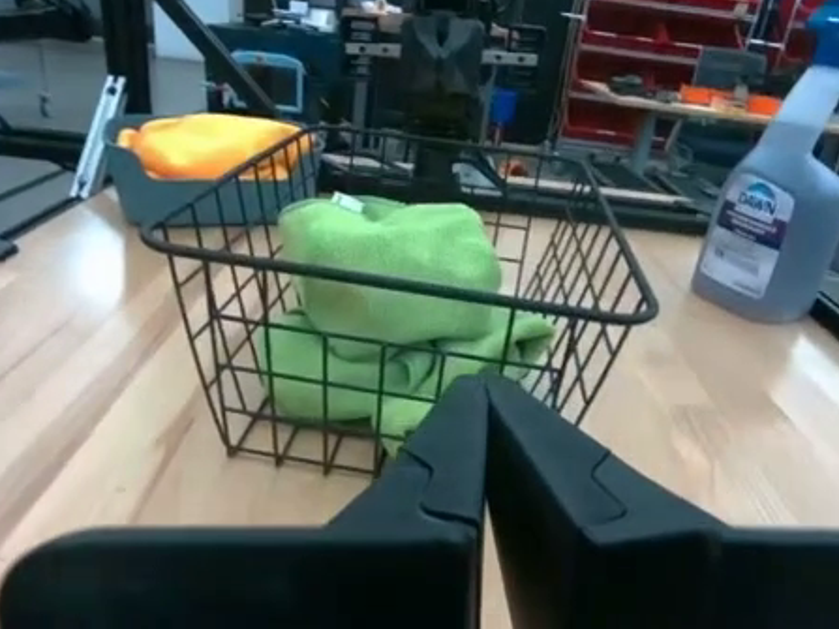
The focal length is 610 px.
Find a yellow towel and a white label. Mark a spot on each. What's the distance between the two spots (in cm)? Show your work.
Yellow towel: pixel (194, 147), depth ≈ 56.5 cm
White label: pixel (746, 235), depth ≈ 51.8 cm
Gap in the image plane ≈ 49.9 cm
Depth gap = 56.5 - 51.8 = 4.7 cm
Total distance = √(gap in the image plane² + depth gap²) = √(49.9² + 4.7²) = 50.1 cm
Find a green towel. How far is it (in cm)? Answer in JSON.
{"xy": [419, 372], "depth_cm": 32.5}
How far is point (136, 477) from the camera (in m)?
0.290
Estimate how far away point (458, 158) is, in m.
0.717
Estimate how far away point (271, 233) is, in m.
0.594
